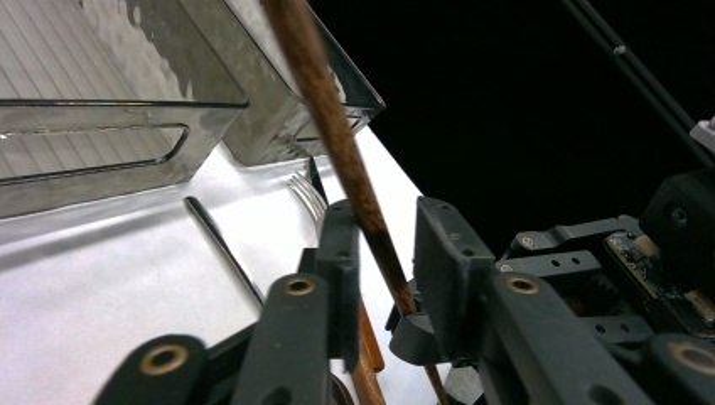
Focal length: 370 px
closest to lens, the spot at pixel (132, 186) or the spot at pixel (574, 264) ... the spot at pixel (574, 264)
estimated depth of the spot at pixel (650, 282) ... 0.139m
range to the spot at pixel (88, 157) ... 0.205m
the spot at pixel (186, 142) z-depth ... 0.199m
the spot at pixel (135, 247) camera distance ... 0.197m
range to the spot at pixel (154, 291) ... 0.190m
